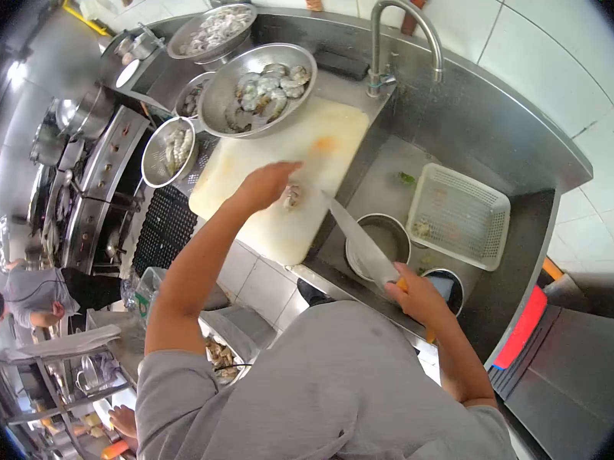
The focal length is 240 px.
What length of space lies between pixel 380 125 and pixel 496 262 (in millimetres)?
608

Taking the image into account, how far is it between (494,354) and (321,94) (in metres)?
0.77

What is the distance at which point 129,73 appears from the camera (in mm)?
768

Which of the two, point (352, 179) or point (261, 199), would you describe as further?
point (352, 179)

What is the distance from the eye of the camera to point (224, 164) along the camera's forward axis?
0.54 m

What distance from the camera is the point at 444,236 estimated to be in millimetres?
697

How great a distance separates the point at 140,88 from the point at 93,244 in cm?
130.5

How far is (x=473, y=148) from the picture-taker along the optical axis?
1.960 feet

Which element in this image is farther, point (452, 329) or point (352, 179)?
point (352, 179)

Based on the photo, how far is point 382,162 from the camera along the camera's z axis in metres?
0.77

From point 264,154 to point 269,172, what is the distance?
13.3 cm

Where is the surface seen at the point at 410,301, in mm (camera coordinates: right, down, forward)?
(176, 122, 363)

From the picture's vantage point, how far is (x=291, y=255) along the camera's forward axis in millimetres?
498

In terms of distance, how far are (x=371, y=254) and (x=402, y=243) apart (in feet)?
1.02

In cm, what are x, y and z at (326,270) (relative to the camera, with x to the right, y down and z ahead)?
(6.0, 12.3, 72.0)

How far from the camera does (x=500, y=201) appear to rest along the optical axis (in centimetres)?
59.1

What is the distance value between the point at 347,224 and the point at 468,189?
1.755ft

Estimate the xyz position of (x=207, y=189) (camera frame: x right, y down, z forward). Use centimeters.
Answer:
(-25.0, -10.2, 55.2)

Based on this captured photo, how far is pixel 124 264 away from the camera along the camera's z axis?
1.67m

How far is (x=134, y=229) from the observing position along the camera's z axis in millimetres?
1714
